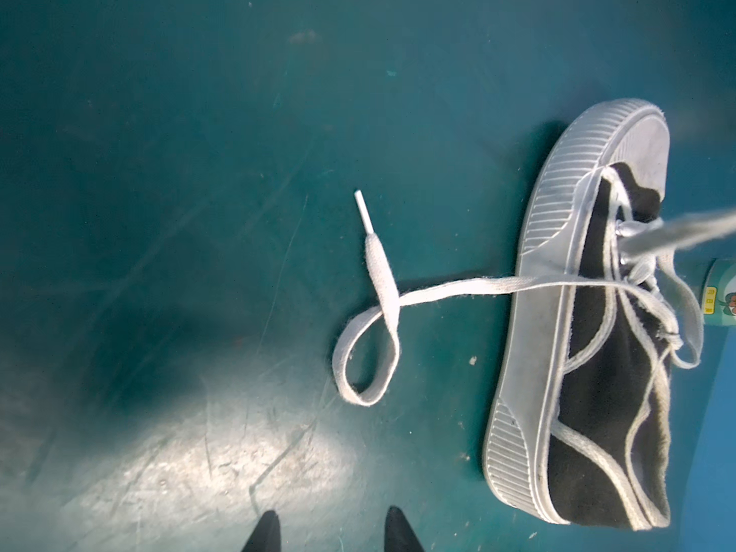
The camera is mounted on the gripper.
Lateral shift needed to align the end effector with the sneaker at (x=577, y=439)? 13.1 cm right.
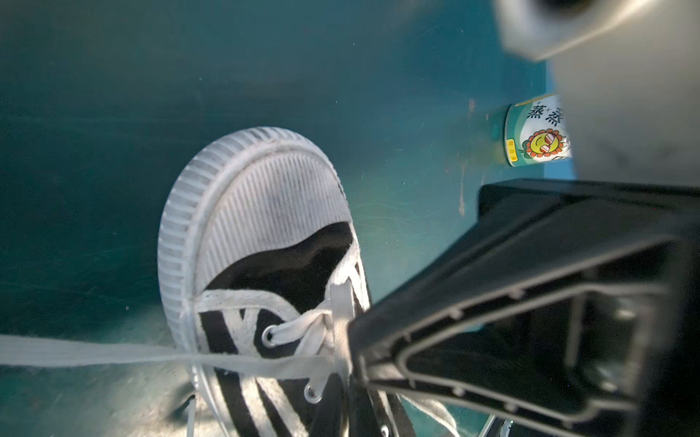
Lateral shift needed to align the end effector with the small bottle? 24.2 cm right.
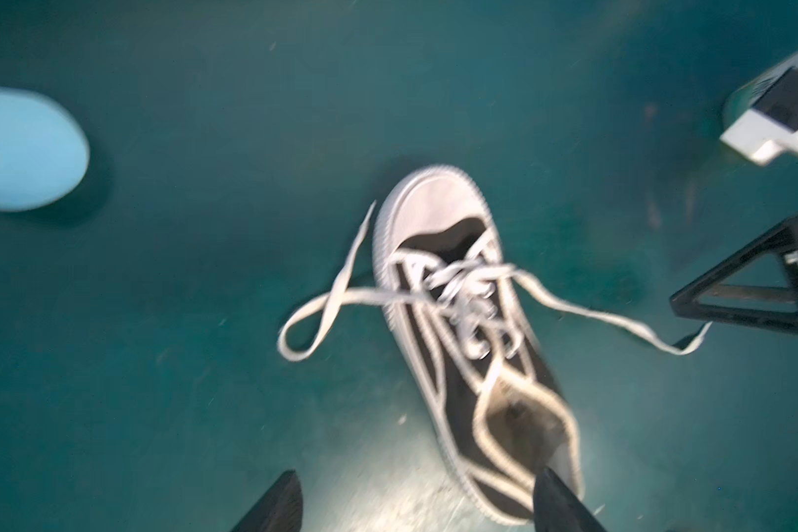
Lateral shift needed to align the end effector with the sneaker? 2.1 cm right.
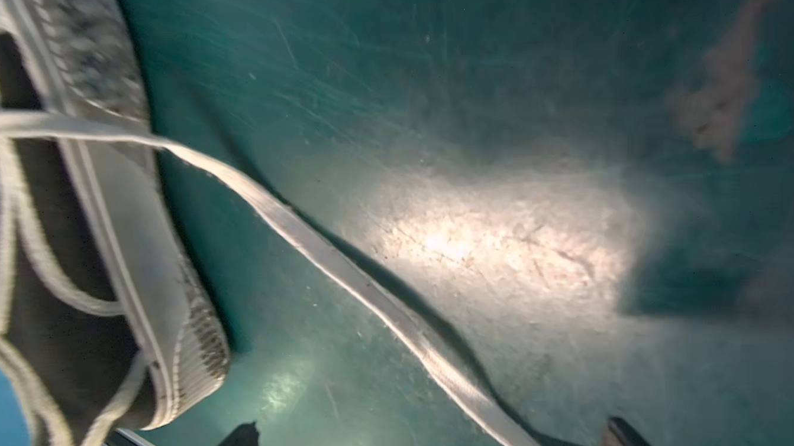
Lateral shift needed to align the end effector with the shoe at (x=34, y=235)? 13.5 cm left.
